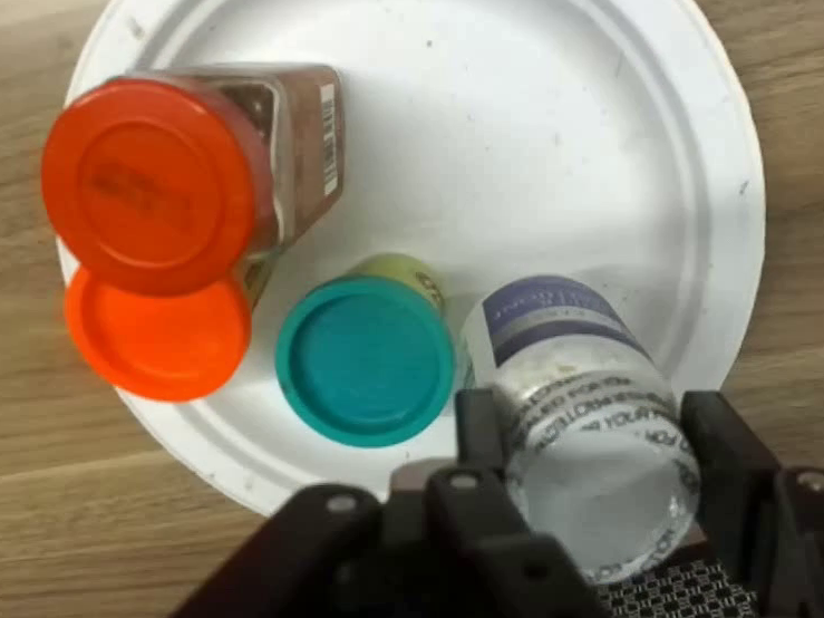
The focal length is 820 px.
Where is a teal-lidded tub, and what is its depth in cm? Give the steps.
Pixel: (366, 360)
Edges: (305, 299), (429, 423)
Size in pixels = √((429 − 305)² + (423 − 299)²) = 175 px
Physical size ≈ 4.9 cm
Distance = focal length × physical size / size in pixels = 820 × 4.9 / 175 = 23.0 cm
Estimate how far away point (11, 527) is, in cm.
32.4
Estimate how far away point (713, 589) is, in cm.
27.4
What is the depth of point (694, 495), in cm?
15.8
